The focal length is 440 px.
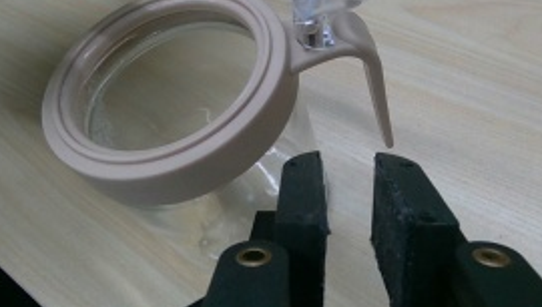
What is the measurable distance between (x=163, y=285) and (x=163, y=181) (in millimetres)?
100

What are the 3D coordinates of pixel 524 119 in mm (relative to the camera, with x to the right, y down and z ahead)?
(122, -16, 199)

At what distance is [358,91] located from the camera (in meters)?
0.23

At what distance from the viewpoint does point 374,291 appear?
0.18 m

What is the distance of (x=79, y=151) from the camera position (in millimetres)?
128

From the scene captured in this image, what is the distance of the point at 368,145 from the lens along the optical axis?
8.42 inches

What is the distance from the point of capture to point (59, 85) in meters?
0.15

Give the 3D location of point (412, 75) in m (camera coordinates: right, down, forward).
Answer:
(0.076, -0.042, 0.230)

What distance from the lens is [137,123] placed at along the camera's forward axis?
0.854 ft

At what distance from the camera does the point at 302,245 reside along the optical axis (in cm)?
7.8

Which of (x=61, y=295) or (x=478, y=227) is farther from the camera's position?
(x=61, y=295)

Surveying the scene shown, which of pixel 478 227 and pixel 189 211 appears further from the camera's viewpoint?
pixel 189 211

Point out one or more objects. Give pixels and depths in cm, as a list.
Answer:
- jar [157, 121]: 25.8 cm

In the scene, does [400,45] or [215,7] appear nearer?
[215,7]

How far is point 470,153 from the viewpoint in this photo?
7.77 inches

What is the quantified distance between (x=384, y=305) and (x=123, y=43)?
14.2cm

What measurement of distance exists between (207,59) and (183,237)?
4.65 inches

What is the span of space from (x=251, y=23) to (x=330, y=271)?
0.353 feet
